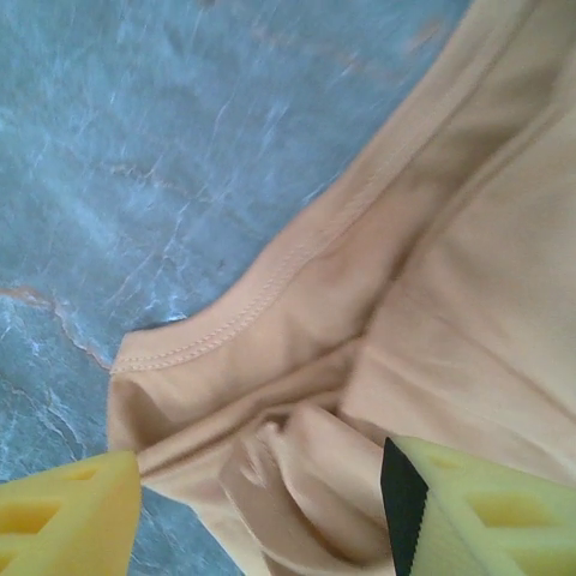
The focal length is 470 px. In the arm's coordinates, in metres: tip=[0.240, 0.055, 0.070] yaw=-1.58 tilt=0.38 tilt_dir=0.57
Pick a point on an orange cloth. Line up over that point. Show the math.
Orange cloth: pixel (449, 300)
Going straight down, the gripper lands at: (301, 371)
Offset right in the picture ≈ 0.044 m
Offset up in the picture ≈ 0.023 m
Picture right, in the arm's axes = (cos(yaw), sin(yaw)) = (cos(-1.58), sin(-1.58)) = (-0.009, -1.000)
Picture up, in the arm's axes = (-sin(yaw), cos(yaw)) = (1.000, -0.009)
Move = offset right × picture right + offset up × picture up = 0.044 × (-0.009, -1.000) + 0.023 × (1.000, -0.009) = (0.023, -0.044) m
New position = tip + move = (0.240, 0.055) + (0.023, -0.044) = (0.263, 0.011) m
Length of the move = √(0.023² + (-0.044)²) = 0.050 m
Lined up before moving (within 0.02 m)? 0.050 ≥ 0.02, so no
